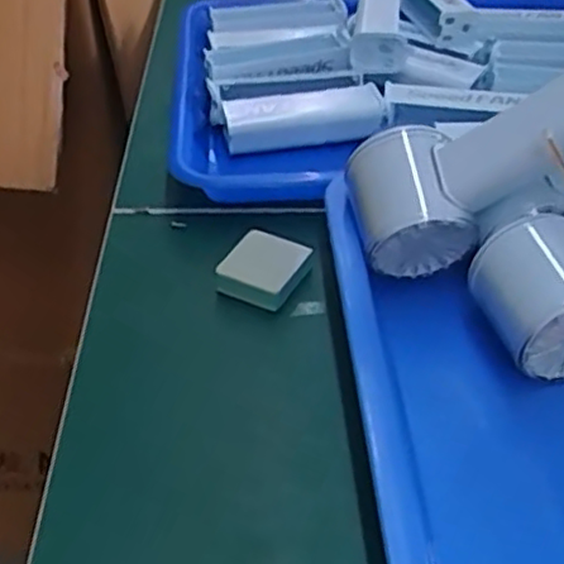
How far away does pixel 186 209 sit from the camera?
17.51 inches

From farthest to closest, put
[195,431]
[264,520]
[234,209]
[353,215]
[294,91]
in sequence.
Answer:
[294,91] → [234,209] → [353,215] → [195,431] → [264,520]

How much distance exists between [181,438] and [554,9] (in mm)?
464

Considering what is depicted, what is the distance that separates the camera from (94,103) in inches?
23.90

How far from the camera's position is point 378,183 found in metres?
0.387

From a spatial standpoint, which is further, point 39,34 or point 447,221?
point 39,34

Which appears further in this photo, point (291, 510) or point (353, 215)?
point (353, 215)

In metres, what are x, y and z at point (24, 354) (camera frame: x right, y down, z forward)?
(-0.250, 0.071, 0.742)

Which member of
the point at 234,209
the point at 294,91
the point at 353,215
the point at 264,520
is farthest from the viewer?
the point at 294,91

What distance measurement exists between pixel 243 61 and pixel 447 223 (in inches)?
8.81

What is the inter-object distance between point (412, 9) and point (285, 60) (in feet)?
0.374

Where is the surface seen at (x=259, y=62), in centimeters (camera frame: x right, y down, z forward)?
(-1.5, -14.8, 52.3)

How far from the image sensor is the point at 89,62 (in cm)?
58.2

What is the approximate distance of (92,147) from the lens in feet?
2.091

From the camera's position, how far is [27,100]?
1.659 feet

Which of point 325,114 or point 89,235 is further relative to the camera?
point 89,235

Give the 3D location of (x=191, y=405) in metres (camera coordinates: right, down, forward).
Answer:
(-0.044, 0.060, 0.365)

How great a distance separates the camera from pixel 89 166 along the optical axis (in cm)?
65.1

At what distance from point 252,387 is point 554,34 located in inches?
14.54

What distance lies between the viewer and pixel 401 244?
1.258 feet

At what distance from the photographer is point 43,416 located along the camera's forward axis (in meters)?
0.752

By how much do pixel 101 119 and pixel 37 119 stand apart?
0.112 metres

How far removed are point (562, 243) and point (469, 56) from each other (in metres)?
0.242
